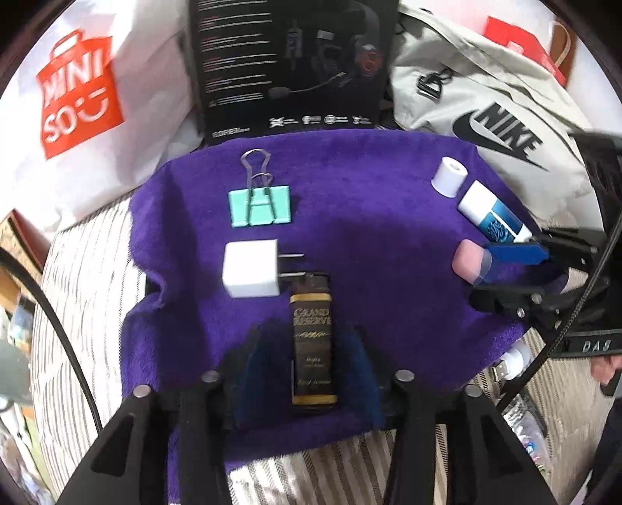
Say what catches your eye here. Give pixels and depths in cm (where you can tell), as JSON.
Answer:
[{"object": "white Miniso bag", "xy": [78, 97]}, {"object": "grey Nike bag", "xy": [497, 117]}, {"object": "purple towel", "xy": [369, 202], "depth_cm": 18.6}, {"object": "black headset box", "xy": [292, 66], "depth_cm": 17.2}, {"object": "dark lighter", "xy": [313, 342], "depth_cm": 11.9}, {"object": "white charger plug", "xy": [250, 267], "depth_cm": 12.2}]

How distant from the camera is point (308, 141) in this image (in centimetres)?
18.4

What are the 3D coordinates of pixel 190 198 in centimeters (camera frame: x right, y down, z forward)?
(-9.1, -5.5, 16.4)

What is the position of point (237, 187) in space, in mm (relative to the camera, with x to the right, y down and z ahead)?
(-57, -67, 180)

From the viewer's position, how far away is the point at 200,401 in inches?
2.42

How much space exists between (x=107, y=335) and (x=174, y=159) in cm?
14.8

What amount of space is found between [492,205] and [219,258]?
8.85 inches

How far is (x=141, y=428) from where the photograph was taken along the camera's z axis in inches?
1.83

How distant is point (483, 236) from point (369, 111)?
0.194 meters

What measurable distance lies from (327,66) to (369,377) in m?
0.267

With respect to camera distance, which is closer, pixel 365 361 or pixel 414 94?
pixel 365 361

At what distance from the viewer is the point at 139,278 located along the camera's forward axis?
5.79 inches

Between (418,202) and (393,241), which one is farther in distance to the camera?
(418,202)

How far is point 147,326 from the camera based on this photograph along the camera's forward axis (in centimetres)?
9.3

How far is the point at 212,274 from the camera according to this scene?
145 mm

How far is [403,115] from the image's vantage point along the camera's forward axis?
0.247 m

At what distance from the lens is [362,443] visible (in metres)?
0.104

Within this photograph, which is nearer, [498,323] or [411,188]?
[498,323]
